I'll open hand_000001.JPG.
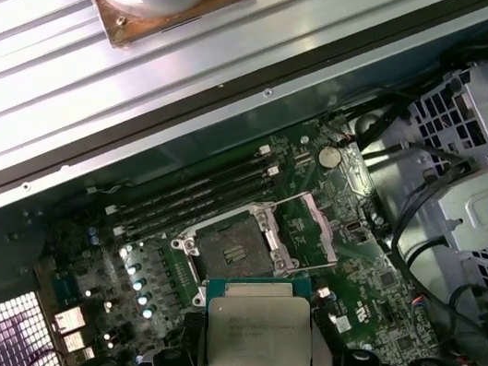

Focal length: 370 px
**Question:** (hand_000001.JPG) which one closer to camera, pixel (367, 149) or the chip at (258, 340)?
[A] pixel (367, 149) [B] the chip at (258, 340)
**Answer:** B

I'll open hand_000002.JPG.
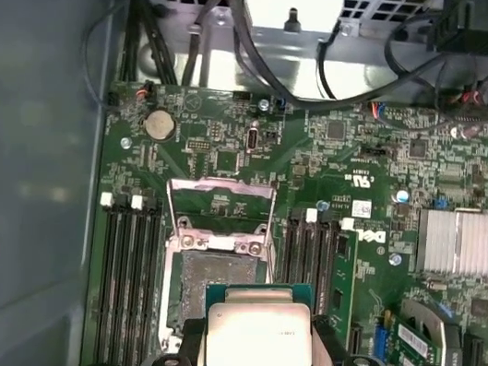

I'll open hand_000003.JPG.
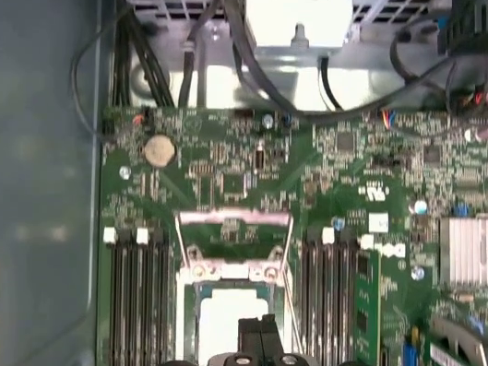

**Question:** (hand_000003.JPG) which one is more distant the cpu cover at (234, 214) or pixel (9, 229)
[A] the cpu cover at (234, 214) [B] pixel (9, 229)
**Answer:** A

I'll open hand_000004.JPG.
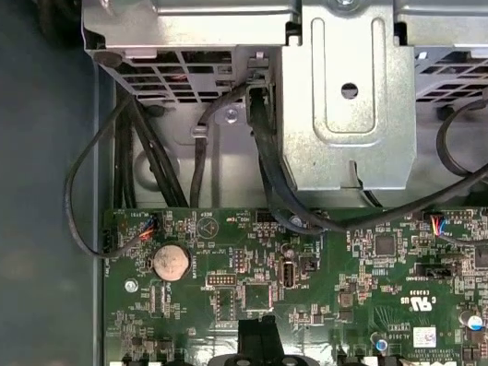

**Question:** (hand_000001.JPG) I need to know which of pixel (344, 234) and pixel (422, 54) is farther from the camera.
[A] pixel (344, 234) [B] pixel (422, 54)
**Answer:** A

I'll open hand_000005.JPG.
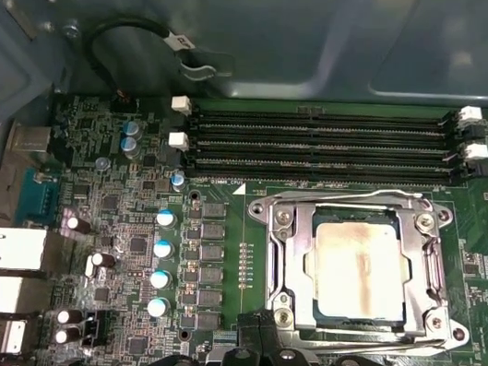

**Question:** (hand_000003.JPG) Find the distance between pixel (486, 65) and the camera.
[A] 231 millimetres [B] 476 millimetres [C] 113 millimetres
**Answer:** A

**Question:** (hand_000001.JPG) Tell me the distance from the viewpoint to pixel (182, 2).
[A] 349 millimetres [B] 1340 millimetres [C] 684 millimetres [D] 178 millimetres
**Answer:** A

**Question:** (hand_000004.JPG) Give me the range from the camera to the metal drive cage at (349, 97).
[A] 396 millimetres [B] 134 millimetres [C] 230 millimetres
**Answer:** B

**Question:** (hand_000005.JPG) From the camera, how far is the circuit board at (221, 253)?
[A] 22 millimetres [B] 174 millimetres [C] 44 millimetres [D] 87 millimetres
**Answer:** B

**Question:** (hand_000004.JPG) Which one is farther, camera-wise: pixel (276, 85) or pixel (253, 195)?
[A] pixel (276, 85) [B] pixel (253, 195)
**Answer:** B

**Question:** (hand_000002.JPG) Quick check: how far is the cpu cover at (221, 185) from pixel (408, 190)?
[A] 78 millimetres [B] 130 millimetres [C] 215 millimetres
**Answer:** B

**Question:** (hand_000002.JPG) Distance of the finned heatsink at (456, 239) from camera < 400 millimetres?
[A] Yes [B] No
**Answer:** A

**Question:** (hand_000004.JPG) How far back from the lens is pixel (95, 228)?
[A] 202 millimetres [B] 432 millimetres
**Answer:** A

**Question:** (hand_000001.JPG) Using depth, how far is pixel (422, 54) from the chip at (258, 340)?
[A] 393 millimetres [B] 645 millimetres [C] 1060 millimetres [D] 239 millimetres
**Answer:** D

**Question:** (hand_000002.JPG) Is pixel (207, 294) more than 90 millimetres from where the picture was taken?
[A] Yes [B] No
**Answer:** A

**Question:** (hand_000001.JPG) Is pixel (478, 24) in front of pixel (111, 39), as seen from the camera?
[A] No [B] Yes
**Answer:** B

